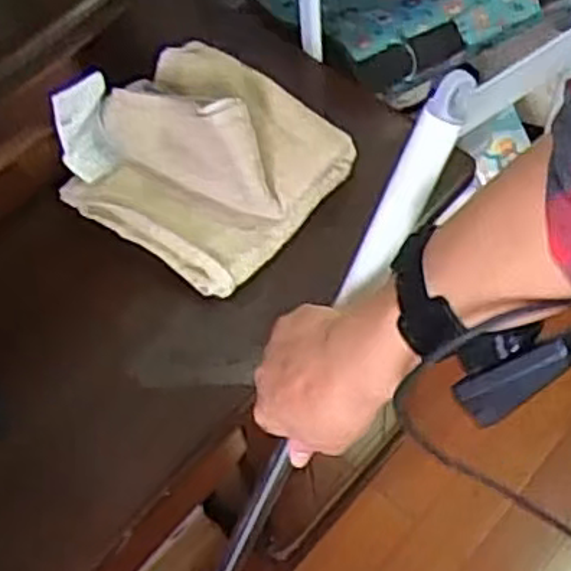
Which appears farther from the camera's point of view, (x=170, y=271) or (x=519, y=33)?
(x=519, y=33)

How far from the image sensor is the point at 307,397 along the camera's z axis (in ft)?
1.66

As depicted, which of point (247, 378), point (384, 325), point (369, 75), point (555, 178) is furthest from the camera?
point (369, 75)

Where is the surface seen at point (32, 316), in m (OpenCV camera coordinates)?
(-0.210, 0.027, 0.750)

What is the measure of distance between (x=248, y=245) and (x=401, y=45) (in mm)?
352

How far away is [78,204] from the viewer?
2.467 feet

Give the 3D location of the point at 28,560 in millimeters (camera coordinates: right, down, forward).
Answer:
(-188, 201, 640)

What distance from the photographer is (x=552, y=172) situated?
0.33m

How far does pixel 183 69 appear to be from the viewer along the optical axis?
78.3 cm

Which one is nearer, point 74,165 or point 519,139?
point 74,165

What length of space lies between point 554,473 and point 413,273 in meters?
0.99

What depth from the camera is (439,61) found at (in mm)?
970

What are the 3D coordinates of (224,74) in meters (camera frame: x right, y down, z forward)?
(-0.051, -0.180, 0.779)

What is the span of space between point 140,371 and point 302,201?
0.19 meters

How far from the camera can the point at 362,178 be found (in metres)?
0.98

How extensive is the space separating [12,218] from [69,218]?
0.04 m

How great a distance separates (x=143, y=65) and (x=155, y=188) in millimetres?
157

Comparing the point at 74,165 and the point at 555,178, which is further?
the point at 74,165

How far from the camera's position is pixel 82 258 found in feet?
2.48

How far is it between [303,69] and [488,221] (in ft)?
1.63

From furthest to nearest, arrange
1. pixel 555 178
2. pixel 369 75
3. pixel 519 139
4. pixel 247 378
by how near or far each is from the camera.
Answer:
1. pixel 519 139
2. pixel 369 75
3. pixel 247 378
4. pixel 555 178

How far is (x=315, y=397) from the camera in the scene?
502 millimetres

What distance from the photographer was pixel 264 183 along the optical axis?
28.24 inches
